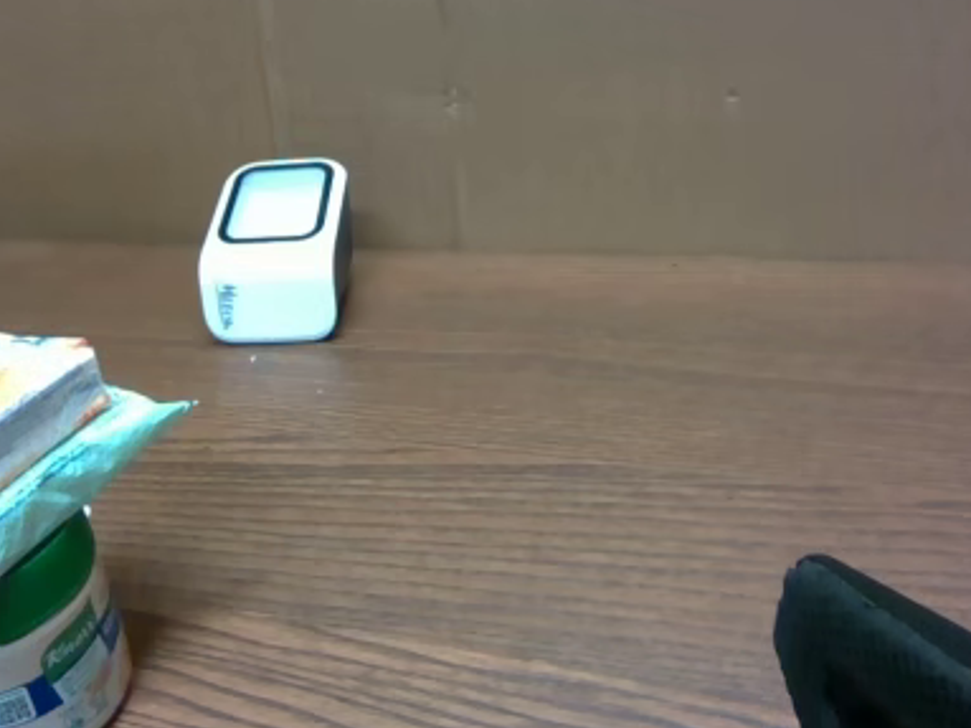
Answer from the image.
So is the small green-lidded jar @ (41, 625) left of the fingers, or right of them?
The answer is left.

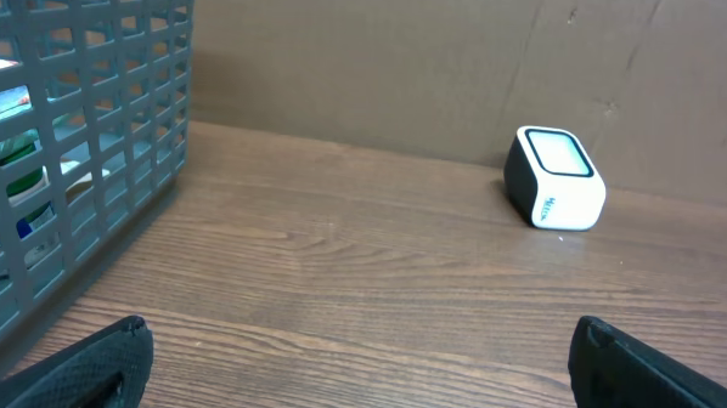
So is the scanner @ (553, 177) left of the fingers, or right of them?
The answer is right.

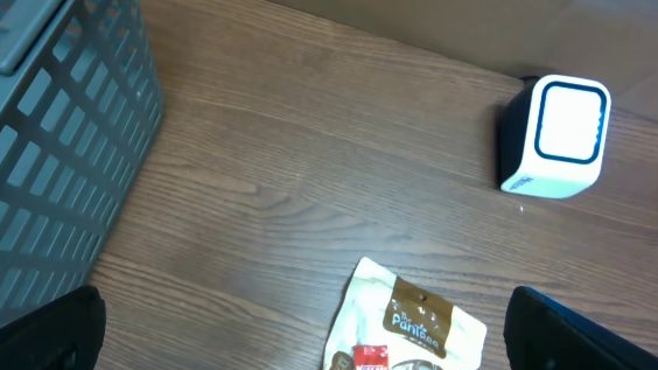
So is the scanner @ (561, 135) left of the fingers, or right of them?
The answer is right.

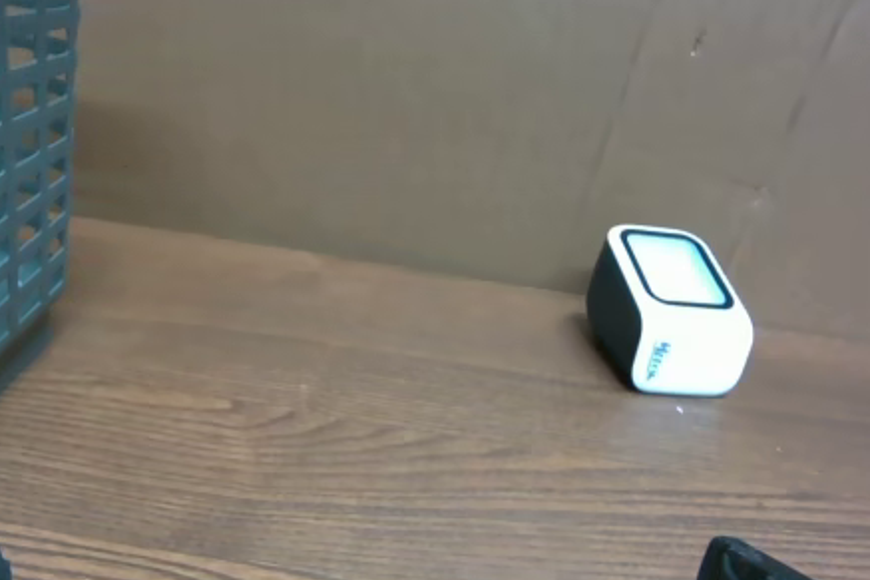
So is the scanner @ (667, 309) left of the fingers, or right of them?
The answer is right.

